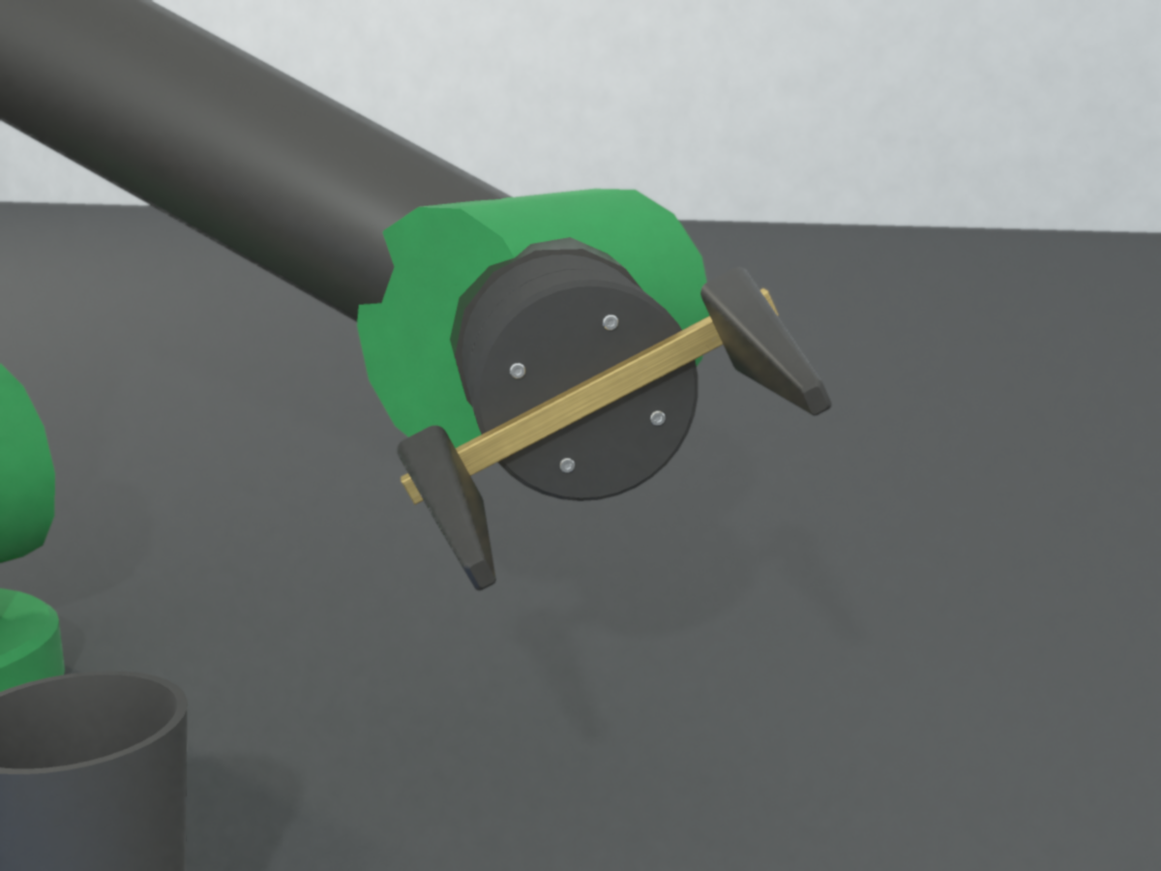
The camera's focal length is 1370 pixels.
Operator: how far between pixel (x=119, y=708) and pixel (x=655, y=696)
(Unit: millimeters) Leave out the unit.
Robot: 294
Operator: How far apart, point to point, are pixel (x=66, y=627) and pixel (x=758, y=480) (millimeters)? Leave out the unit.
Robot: 498
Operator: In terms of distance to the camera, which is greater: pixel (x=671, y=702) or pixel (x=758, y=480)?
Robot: pixel (x=758, y=480)
